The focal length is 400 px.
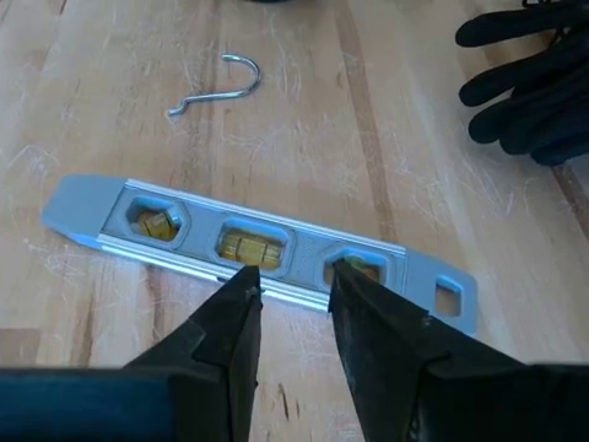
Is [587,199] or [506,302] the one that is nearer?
[506,302]

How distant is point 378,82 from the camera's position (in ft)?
0.96

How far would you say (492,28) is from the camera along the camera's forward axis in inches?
9.48

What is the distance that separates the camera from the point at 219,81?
0.28 metres

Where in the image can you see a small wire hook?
[225,96]

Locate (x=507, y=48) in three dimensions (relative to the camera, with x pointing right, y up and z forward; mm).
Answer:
(165, 135, 325)

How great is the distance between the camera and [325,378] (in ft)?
0.61

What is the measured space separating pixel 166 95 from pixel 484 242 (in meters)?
0.22

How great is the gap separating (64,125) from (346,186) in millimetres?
185

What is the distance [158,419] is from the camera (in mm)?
34

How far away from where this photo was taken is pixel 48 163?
0.753 ft

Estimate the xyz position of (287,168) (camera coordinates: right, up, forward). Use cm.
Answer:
(-0.5, 3.2, 24.6)

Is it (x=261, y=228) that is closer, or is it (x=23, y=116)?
(x=261, y=228)

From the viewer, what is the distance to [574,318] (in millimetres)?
216

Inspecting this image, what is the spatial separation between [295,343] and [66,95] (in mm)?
223

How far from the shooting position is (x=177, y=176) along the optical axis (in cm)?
23.5

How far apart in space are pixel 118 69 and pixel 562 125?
10.90 inches

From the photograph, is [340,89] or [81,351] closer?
[81,351]
